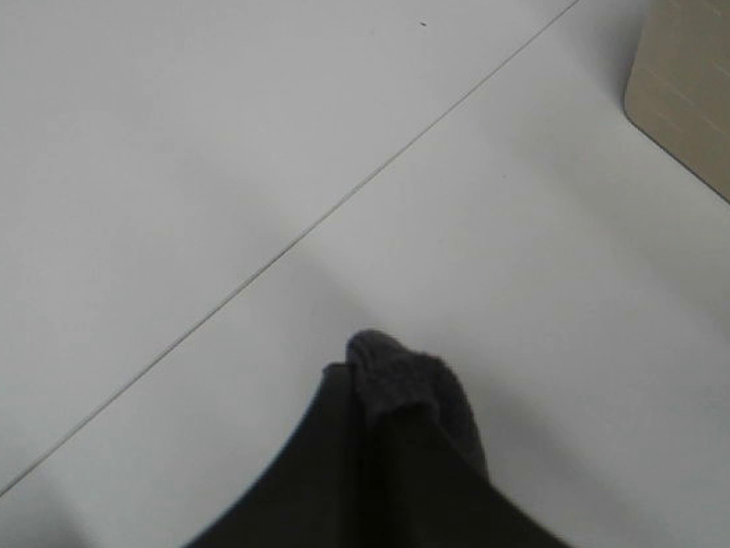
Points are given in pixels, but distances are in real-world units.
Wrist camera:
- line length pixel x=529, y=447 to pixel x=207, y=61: 48.7 cm
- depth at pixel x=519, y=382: 49.7 cm
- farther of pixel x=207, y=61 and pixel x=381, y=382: pixel x=207, y=61
